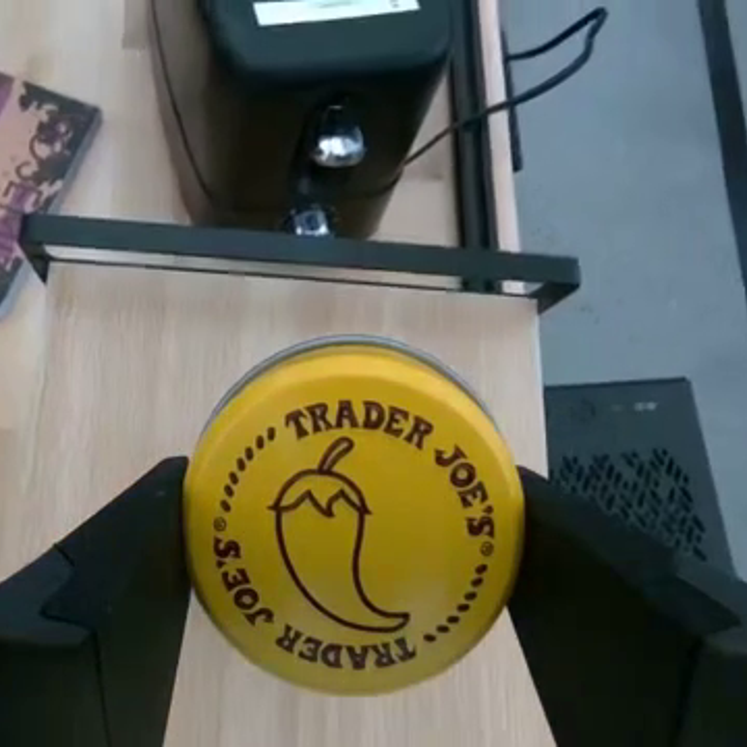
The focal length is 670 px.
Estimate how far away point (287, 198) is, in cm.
36.6
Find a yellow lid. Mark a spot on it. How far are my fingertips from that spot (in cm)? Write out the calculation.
Where the fingertips would meet: pixel (348, 492), depth ≈ 10.9 cm
Yellow lid: pixel (349, 509), depth ≈ 8.7 cm
Ahead = object depth − fingertip depth = 8.7 − 10.9 = -2.2 cm
Right of the fingertips ≈ -0.2 cm
Down from the fingertips ≈ -0.2 cm
Straight-line distance = √(ahead² + right² + down²) = √((-2.2)² + (-0.2)² + (-0.2)²) = 2.2 cm
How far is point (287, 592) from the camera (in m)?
0.090
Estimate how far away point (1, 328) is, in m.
0.397
